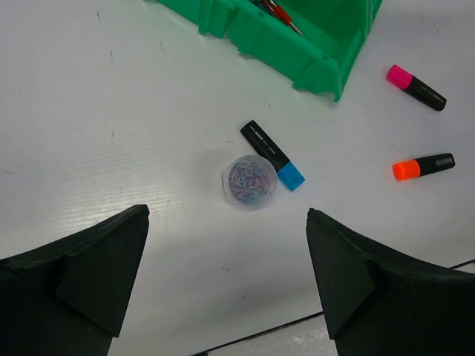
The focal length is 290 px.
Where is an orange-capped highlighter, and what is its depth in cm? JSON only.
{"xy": [413, 168], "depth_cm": 41.4}
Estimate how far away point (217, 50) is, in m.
0.40
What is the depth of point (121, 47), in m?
0.37
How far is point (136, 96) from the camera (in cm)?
36.3
